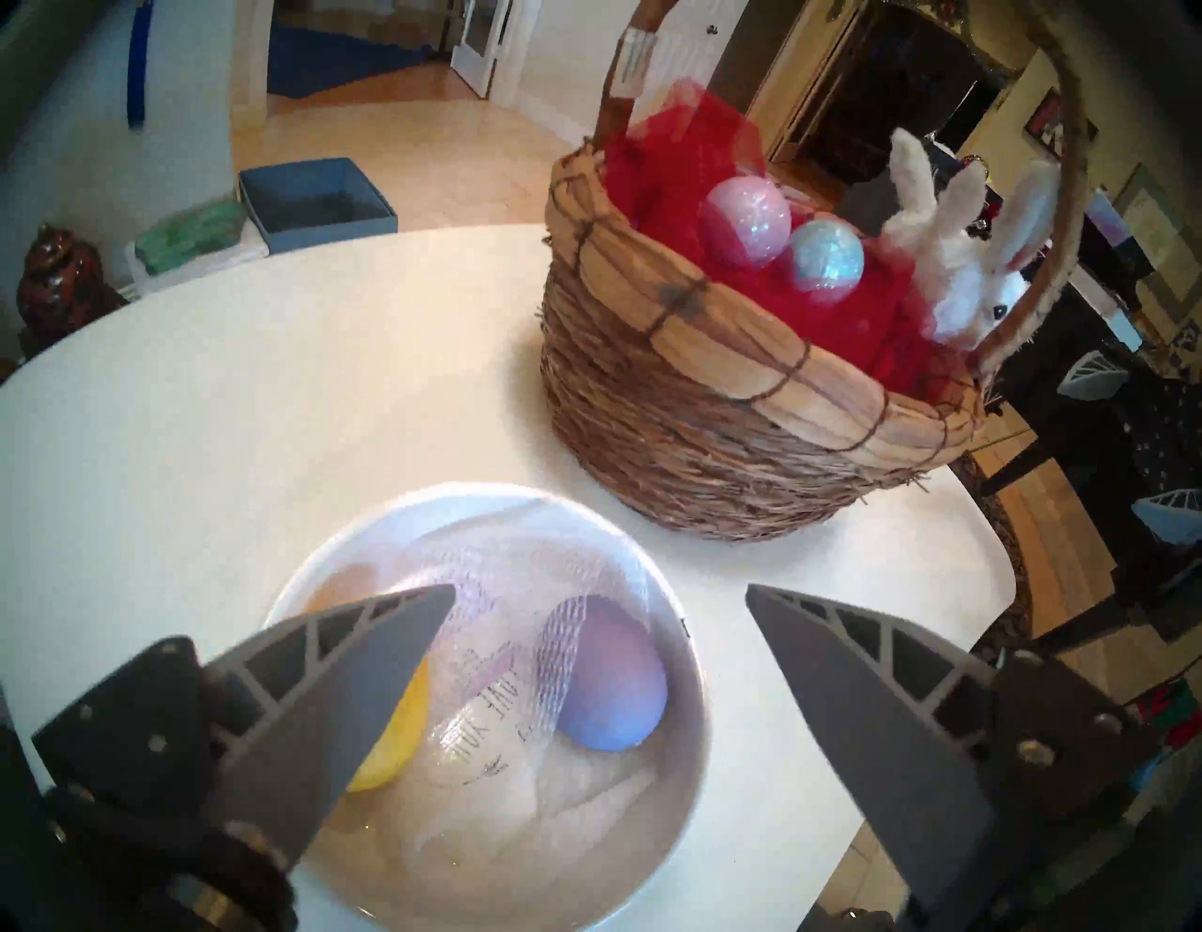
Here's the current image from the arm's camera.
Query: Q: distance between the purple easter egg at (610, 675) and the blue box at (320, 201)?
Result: 158.1 centimeters
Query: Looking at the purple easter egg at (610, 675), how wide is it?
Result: 3.4 centimeters
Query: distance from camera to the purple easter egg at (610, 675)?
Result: 14.6 centimeters
